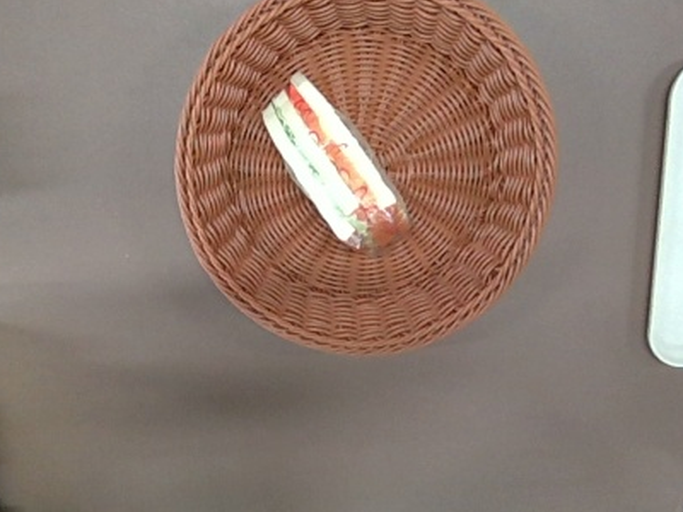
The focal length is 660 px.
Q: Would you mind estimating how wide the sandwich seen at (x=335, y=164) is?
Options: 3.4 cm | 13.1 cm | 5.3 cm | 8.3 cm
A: 5.3 cm
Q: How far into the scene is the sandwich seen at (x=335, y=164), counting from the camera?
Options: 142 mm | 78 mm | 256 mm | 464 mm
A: 464 mm
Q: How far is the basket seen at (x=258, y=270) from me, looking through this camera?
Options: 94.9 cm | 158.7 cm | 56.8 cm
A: 56.8 cm
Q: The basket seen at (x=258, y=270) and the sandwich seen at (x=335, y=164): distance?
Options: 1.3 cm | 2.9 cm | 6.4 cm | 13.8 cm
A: 13.8 cm
